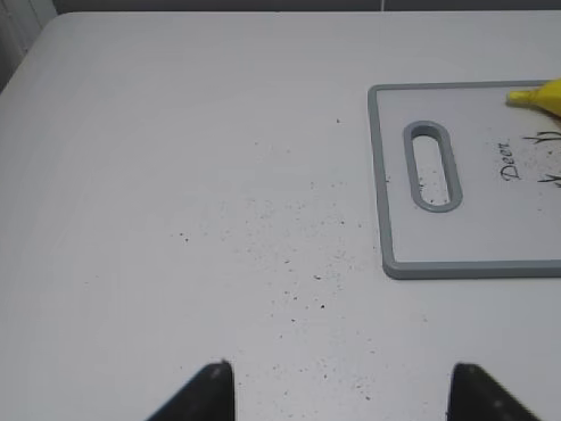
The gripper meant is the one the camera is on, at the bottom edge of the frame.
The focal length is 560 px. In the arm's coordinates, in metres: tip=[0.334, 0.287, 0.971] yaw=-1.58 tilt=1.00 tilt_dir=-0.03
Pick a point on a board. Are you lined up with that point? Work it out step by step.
Board: at (476, 244)
Where the gripper would land if lowered vertically: below the image
Offset right in the image ≈ 0.112 m
Offset up in the image ≈ 0.212 m
Image right, in the arm's axes = (cos(yaw), sin(yaw)) = (cos(-1.58), sin(-1.58)) = (-0.009, -1.000)
Image up, in the arm's axes = (-sin(yaw), cos(yaw)) = (1.000, -0.009)
Move = offset right × image right + offset up × image up = 0.112 × (-0.009, -1.000) + 0.212 × (1.000, -0.009) = (0.211, -0.114) m
Goal = tip + move = (0.334, 0.287) + (0.211, -0.114) = (0.545, 0.173) m
Length of the move = √(0.211² + (-0.114)²) = 0.240 m
Lined up (within 0.02 m)? 0.240 ≥ 0.02, so no
